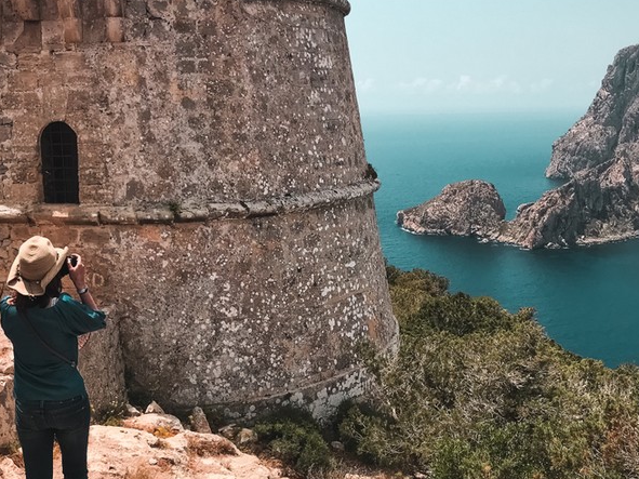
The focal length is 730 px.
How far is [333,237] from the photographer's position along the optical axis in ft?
32.2

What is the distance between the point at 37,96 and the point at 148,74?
4.22ft

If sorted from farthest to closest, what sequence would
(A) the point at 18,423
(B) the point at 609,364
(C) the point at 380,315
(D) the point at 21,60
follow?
(B) the point at 609,364 > (C) the point at 380,315 > (D) the point at 21,60 > (A) the point at 18,423

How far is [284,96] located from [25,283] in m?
5.81

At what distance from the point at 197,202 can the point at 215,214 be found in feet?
0.83

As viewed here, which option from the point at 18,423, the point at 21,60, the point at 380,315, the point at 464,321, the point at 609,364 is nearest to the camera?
the point at 18,423

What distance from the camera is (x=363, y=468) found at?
29.8 feet

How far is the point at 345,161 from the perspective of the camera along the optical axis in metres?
10.2

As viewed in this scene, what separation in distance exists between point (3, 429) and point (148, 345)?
252 cm

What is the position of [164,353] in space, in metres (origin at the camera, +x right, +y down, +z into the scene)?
(-1.84, 1.36, 8.71)

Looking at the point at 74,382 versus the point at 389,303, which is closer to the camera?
the point at 74,382

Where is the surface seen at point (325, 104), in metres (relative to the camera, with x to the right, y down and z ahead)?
(0.09, -1.80, 9.78)

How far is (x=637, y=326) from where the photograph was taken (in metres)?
51.9

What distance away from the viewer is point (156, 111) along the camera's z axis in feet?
27.9

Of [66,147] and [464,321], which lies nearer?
[66,147]

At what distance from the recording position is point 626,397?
6.10 metres

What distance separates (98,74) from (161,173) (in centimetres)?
130

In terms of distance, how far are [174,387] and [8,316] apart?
200 inches

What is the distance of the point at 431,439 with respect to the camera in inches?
315

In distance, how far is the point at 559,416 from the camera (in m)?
7.46

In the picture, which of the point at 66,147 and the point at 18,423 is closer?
the point at 18,423

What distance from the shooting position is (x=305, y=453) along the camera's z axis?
838 centimetres

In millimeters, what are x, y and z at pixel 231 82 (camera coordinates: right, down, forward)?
(-1038, -1862, 8772)
